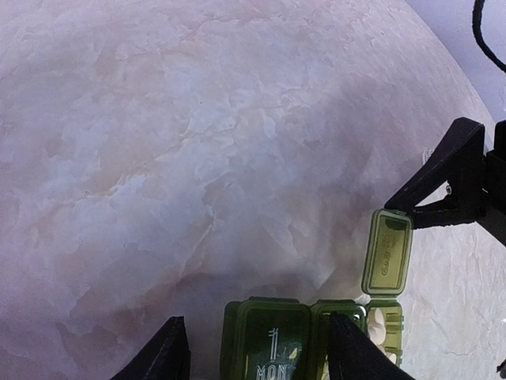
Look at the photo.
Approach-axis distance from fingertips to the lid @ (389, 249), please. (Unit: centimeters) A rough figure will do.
3 cm

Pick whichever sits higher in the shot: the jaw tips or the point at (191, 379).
the jaw tips

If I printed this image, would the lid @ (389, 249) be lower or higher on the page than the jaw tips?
higher

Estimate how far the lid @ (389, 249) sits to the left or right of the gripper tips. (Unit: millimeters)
right by 64 mm

